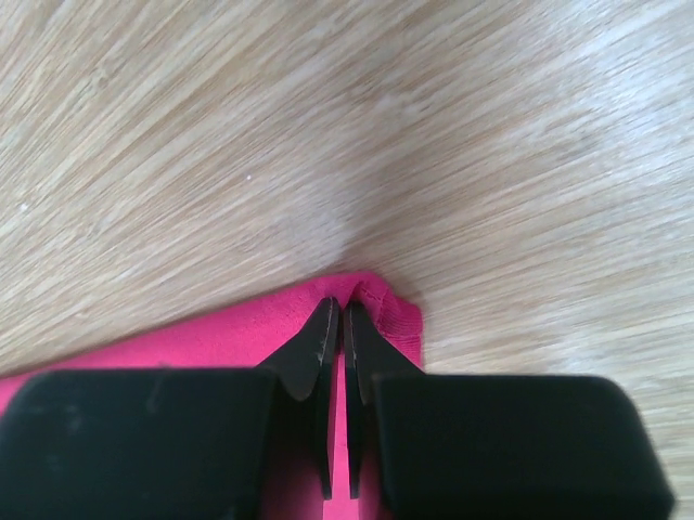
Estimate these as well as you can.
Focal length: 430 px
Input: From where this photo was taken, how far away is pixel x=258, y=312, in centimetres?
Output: That's 16.7 centimetres.
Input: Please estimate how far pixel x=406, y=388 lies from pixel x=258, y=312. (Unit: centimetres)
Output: roughly 13.4 centimetres
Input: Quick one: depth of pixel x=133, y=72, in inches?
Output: Pixel x=133, y=72 sits about 4.9 inches away.
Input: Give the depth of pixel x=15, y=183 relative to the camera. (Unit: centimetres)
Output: Approximately 16.2 centimetres.
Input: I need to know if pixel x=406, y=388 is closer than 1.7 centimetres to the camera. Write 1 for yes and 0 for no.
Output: 0
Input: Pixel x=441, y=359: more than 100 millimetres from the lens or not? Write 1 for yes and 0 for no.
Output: 1
